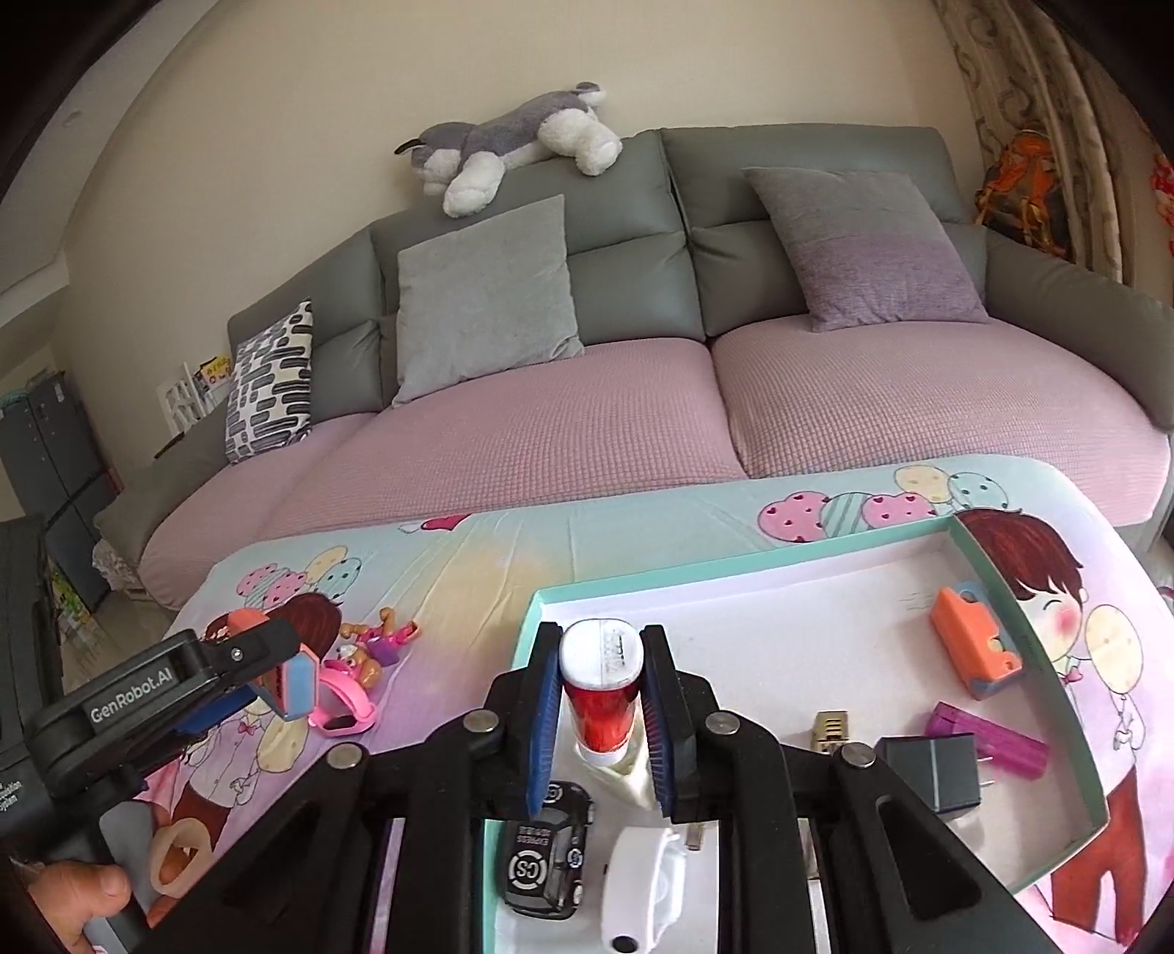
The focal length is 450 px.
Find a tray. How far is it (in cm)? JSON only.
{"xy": [792, 634], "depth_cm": 23.9}
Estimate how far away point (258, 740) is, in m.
0.260
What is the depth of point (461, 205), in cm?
79.3
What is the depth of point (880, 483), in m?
0.317
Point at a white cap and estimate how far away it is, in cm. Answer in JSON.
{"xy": [601, 654], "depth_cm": 10.1}
